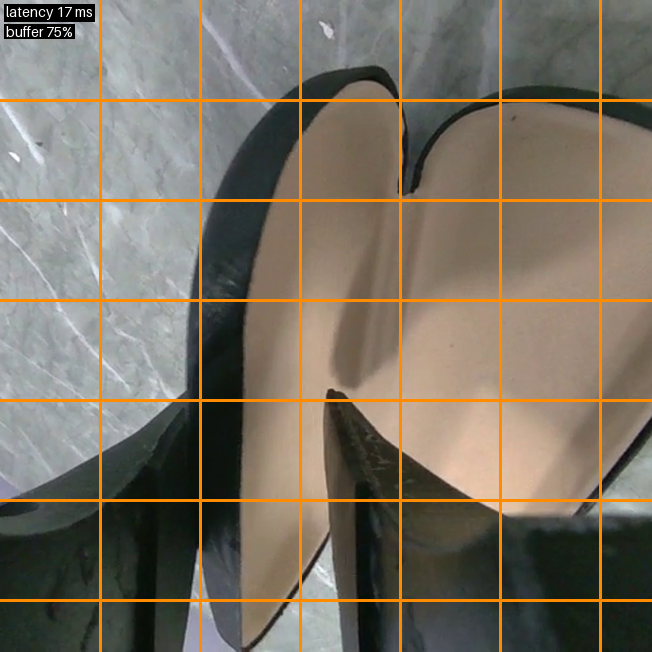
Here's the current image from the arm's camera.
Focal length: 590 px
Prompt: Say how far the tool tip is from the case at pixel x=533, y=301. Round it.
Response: 3 inches

